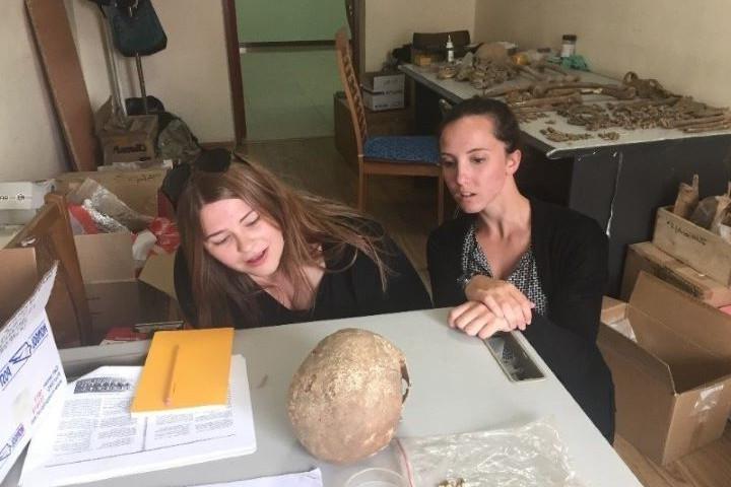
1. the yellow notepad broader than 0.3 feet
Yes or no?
yes
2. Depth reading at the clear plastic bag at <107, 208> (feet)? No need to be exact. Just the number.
8
